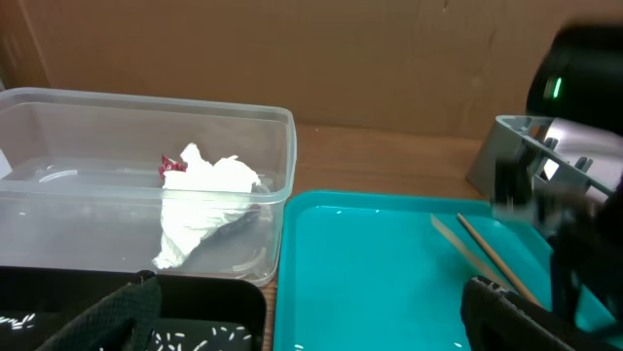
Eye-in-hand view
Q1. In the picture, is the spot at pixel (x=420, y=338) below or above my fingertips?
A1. Below.

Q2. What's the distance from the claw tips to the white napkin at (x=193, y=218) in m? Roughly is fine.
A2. 0.23 m.

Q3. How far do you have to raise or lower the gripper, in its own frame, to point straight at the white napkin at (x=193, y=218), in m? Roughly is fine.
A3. Down by 0.09 m.

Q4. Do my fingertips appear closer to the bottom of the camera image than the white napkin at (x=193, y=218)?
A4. Yes.

